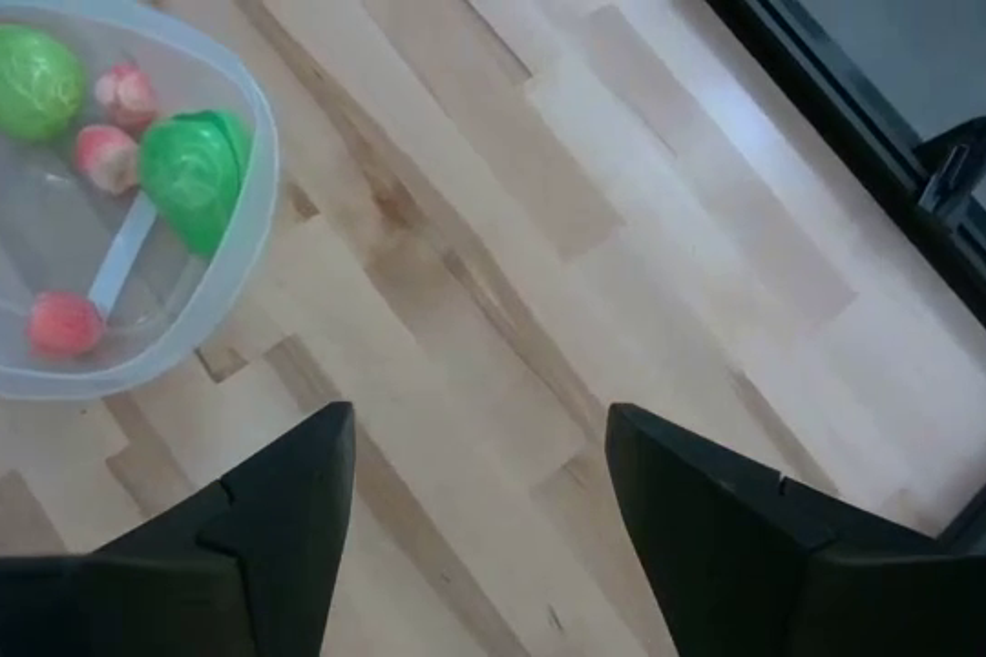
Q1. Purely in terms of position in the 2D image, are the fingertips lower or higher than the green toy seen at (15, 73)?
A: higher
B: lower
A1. B

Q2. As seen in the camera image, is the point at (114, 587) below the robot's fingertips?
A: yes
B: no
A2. A

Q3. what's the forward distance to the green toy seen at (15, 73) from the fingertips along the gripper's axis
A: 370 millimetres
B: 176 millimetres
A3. B

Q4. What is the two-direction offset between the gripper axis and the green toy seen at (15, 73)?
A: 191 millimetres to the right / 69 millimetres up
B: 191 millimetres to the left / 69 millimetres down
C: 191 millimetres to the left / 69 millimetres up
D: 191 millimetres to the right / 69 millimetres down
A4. C

